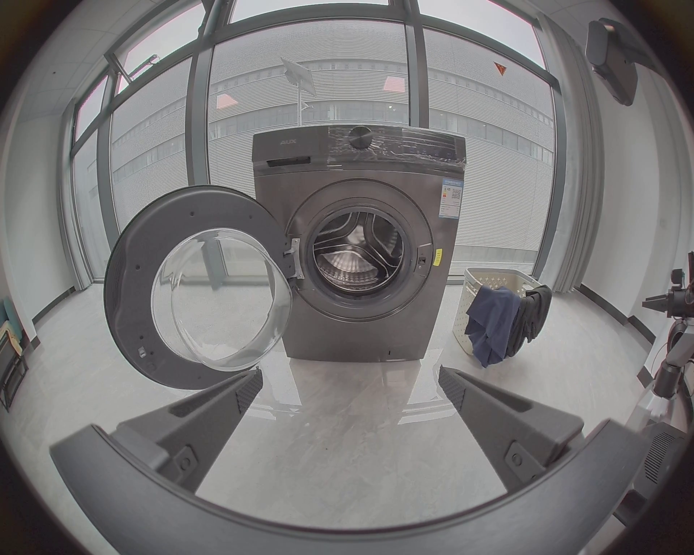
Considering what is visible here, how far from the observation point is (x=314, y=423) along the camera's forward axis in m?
0.52

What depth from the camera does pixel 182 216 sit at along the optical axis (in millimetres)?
248

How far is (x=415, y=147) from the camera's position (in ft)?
1.32

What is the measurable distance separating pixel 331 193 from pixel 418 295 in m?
0.41

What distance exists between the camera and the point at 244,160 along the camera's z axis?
105.7cm

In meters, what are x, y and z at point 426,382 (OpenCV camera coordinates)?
(0.315, 0.415, 0.651)

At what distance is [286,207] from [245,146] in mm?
1007

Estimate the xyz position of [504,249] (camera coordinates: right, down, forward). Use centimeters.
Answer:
(138.3, -24.9, 134.1)

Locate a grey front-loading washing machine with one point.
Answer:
[362,239]

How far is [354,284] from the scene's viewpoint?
2.182ft

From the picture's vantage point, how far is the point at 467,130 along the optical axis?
3.143 ft

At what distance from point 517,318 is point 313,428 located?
862mm

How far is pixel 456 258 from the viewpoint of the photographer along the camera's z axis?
4.521ft

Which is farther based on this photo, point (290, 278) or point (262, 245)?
point (290, 278)

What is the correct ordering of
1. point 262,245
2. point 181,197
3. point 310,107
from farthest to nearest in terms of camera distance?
point 310,107 > point 262,245 > point 181,197

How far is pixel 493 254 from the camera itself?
4.470 feet

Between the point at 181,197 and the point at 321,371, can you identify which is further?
the point at 321,371

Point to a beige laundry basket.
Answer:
[495,278]

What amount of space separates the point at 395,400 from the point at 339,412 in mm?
204
